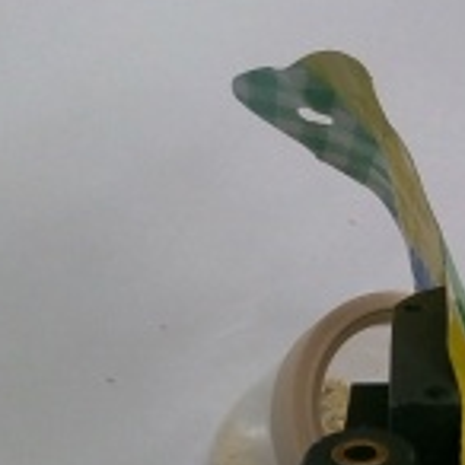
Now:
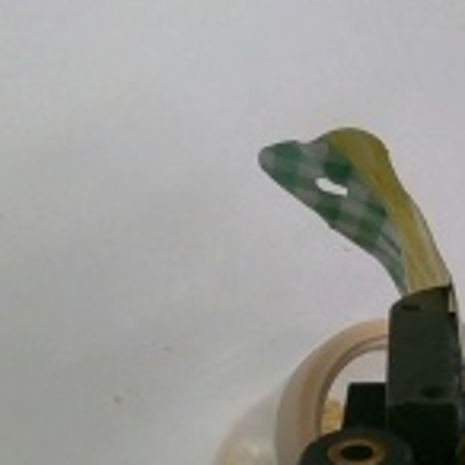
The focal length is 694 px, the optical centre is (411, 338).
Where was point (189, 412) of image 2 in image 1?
[185, 393]
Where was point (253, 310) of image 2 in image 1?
[251, 286]
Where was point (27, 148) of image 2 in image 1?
[11, 117]
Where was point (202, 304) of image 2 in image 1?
[198, 280]
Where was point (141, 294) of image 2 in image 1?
[134, 270]
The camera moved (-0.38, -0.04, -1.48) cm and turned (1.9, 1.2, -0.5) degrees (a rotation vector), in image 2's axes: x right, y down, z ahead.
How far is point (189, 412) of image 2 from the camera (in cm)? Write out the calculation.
Match in image 1: (185, 393)
Lens distortion: small
Corrected for the turn = (185, 393) rotated by (-1.9, -1.2, 0.5) degrees = (167, 415)
Shift in x = 167 − 189 = -22 px
Pixels from centre = 167 − 411 = -244 px
Depth = (focal length × move right − pixels from centre × move ahead) ÷ shift = (694 × (-0.38) − (-244) × (-1.48)) ÷ (-22) = (-263.72 − 361.12) ÷ (-22) = -624.84 ÷ (-22) = 28.4 cm
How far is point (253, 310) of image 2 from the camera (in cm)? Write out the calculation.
Match in image 1: (251, 286)
Lens distortion: small
Corrected for the turn = (251, 286) rotated by (-1.9, -1.2, 0.5) degrees = (236, 307)
Shift in x = 236 − 253 = -17 px
Pixels from centre = 236 − 411 = -175 px
Depth = (focal length × move right − pixels from centre × move ahead) ÷ shift = (694 × (-0.38) − (-175) × (-1.48)) ÷ (-17) = (-263.72 − 259) ÷ (-17) = -522.72 ÷ (-17) = 30.7 cm
